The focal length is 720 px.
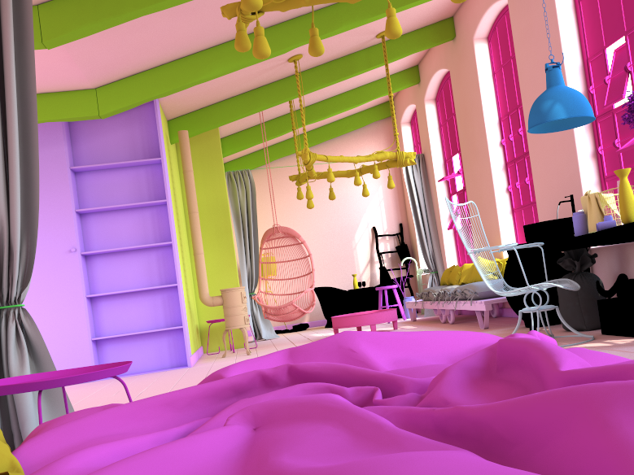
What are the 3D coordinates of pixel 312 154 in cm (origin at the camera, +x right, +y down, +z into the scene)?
(-6, -101, 879)

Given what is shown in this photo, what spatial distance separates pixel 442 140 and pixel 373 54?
8.30 feet

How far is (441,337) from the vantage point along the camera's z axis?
2125 mm

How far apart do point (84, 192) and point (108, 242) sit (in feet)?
2.06

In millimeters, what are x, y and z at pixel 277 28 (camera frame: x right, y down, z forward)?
(-398, -2158, 7580)

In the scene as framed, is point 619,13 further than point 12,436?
Yes

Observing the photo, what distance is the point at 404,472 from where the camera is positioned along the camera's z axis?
778 mm

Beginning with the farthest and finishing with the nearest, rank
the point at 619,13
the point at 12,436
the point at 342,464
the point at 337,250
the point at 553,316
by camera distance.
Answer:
the point at 337,250
the point at 553,316
the point at 619,13
the point at 12,436
the point at 342,464

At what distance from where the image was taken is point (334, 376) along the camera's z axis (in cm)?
160

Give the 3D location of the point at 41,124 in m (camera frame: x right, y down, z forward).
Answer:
(-2.98, -1.22, 8.03)

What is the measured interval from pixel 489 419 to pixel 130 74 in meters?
6.93

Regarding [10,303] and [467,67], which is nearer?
[10,303]

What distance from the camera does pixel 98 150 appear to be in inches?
327

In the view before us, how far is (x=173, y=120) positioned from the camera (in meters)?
9.42

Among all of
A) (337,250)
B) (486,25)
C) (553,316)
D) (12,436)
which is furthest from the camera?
(337,250)

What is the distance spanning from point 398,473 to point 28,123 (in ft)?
10.9

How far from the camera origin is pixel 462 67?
9.78m

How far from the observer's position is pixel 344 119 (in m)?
13.8

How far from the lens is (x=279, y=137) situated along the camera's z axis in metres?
13.3

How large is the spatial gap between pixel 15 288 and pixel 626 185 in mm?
3917

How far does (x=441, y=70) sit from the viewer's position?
10.9 metres

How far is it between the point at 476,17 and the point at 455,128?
2284 millimetres
